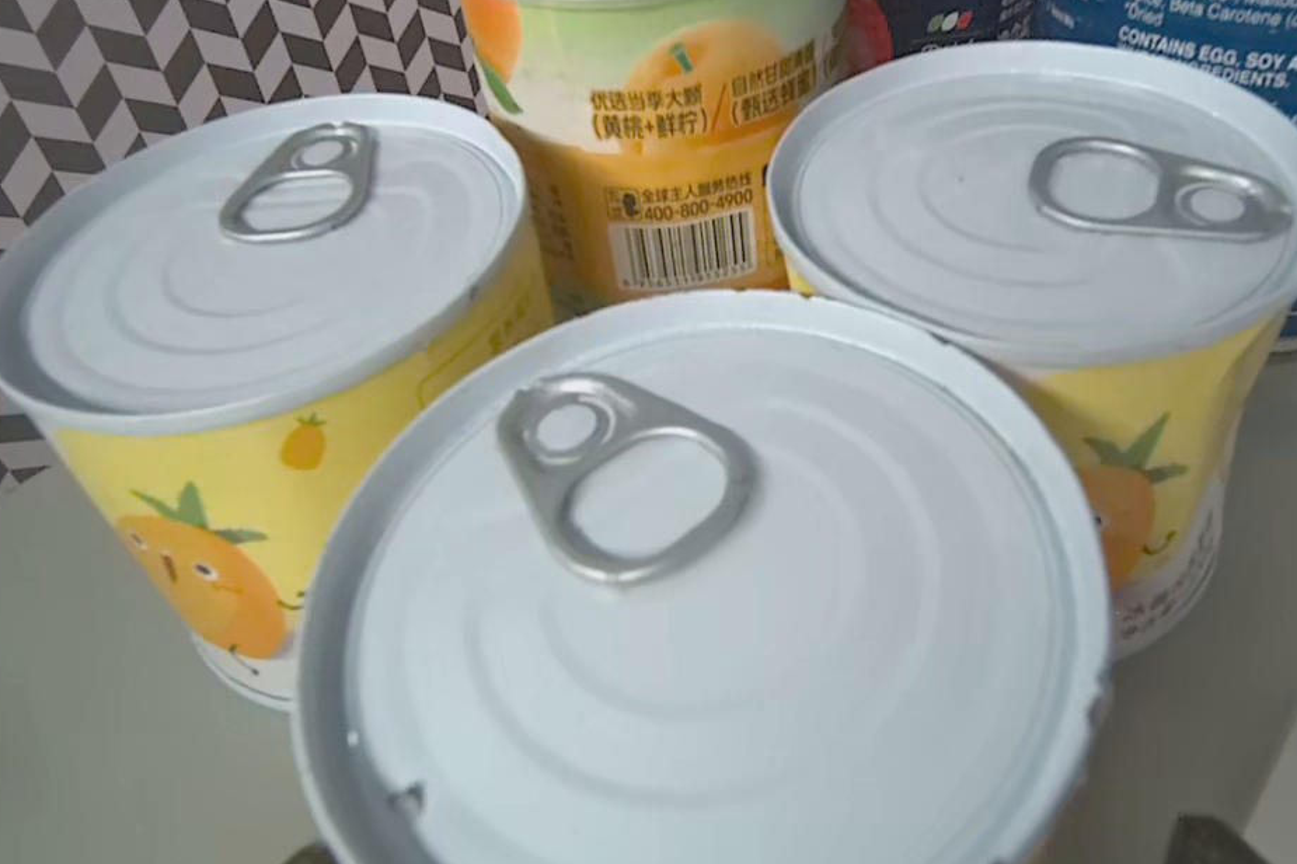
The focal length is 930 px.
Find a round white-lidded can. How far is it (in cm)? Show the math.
Location: (708, 637)
Endpoints: (313, 606), (1050, 825)
Apparent size = √((1050 − 313)² + (825 − 606)²) = 769 px
Physical size ≈ 6.8 cm
Depth = focal length × physical size ÷ apparent size = 930 × 6.8 ÷ 769 = 8.2 cm
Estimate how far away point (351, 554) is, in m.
0.095
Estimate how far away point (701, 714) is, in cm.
8.1
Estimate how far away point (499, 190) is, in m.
0.143
